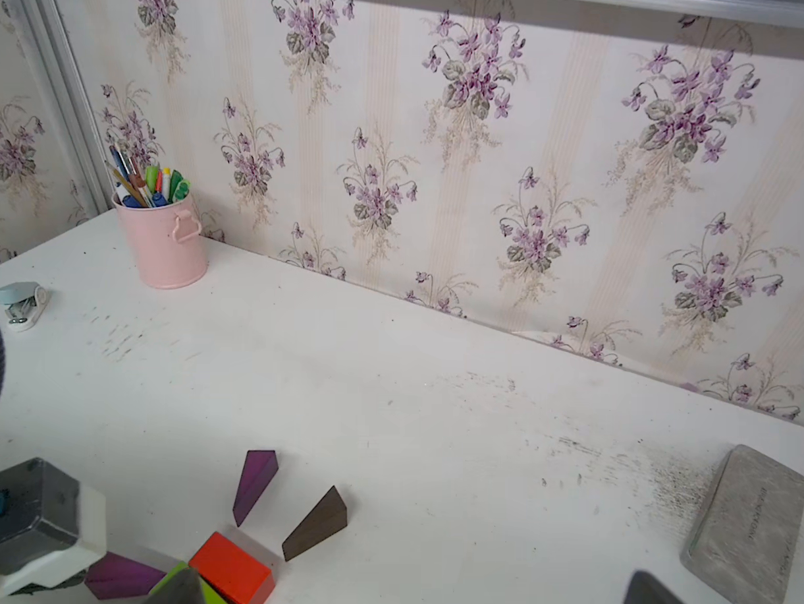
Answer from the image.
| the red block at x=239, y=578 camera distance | 34.3 centimeters. |
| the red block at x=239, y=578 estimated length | 6.5 centimeters. |
